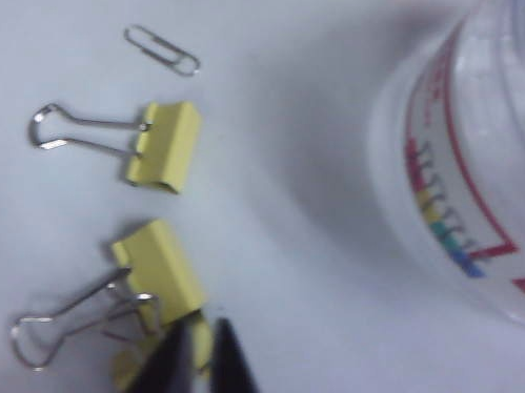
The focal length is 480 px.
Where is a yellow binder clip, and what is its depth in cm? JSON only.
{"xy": [169, 127], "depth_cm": 13.9}
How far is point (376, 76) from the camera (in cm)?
15.8
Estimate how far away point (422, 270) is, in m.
0.138
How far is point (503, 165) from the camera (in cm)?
9.5
